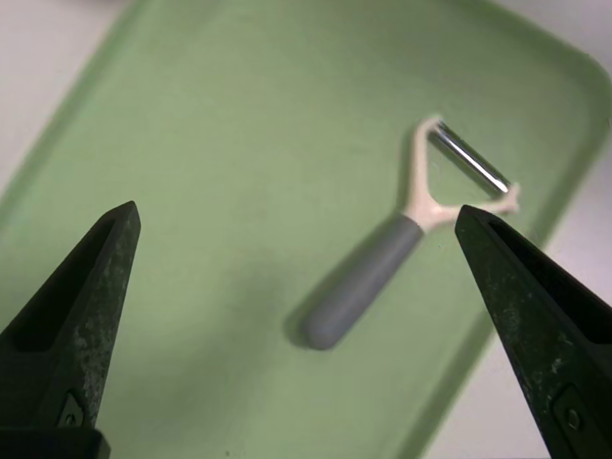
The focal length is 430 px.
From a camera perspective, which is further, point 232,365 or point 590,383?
point 232,365

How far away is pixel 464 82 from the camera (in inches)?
10.18

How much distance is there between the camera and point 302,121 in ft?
0.823

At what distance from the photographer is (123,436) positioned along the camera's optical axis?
0.231 m

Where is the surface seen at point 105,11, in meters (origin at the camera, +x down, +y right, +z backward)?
(-0.132, -0.122, -0.252)

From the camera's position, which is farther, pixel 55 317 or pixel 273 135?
pixel 273 135

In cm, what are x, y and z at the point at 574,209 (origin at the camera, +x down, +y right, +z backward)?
(-1.1, 15.1, -25.8)

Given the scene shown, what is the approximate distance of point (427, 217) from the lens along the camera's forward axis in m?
0.236

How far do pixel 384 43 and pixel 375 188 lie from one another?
86 mm

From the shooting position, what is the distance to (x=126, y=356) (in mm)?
234

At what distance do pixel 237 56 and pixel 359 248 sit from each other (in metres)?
0.132

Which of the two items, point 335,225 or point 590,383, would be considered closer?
point 590,383

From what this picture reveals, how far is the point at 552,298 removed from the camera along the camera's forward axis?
9.0 centimetres

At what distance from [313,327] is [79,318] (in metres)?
0.156

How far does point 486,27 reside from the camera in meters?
0.262

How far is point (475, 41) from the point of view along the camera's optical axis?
261mm

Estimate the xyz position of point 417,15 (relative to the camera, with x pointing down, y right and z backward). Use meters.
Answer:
(-0.125, 0.065, -0.260)

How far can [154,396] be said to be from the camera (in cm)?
23.3

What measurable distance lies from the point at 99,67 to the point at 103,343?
0.211 m

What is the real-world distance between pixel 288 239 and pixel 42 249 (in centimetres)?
14.2

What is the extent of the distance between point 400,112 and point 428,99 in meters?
0.018
